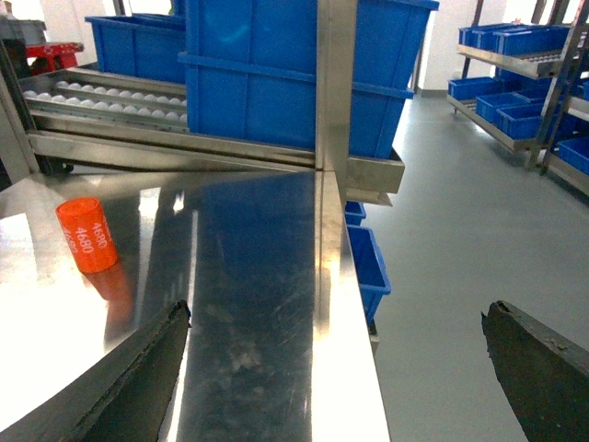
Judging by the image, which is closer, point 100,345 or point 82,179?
point 100,345

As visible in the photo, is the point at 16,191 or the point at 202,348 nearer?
the point at 202,348

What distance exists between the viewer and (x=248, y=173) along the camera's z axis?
0.731m

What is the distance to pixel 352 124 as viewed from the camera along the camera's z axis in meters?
0.774

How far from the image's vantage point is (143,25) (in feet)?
3.995

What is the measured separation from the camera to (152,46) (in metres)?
1.134

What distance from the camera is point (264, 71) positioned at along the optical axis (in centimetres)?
72.1

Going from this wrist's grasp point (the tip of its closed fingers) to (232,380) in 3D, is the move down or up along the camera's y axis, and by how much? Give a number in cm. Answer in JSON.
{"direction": "down", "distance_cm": 11.0}

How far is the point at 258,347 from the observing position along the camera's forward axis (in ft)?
1.147

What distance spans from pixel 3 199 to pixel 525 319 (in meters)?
0.792

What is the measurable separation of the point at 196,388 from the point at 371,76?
25.44 inches

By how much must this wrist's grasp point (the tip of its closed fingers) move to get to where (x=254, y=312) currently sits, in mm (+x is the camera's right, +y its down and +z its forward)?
(-58, 67, 290)

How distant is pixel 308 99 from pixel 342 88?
0.370 ft

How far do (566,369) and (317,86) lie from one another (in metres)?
0.651

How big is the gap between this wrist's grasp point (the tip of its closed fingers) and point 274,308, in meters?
0.305

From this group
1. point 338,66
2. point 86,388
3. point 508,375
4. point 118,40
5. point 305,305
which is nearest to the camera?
point 86,388

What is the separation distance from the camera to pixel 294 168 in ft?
2.493

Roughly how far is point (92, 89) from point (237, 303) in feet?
3.224

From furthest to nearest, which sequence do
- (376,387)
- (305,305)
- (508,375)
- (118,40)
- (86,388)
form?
(118,40) > (305,305) > (376,387) > (508,375) > (86,388)

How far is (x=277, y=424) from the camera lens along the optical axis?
0.283 metres

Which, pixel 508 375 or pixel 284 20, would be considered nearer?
pixel 508 375

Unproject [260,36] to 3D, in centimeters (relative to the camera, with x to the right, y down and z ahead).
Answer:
(-7.6, -36.9, 70.2)

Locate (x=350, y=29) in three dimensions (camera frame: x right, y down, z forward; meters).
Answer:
(0.082, -0.330, 0.604)

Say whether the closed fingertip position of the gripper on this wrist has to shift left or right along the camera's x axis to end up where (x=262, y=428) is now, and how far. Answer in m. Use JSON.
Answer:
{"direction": "left", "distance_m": 0.038}

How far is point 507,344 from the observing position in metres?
0.091

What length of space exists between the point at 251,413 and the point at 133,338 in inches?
9.67

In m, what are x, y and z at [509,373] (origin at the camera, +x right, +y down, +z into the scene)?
(0.053, 0.037, 0.093)
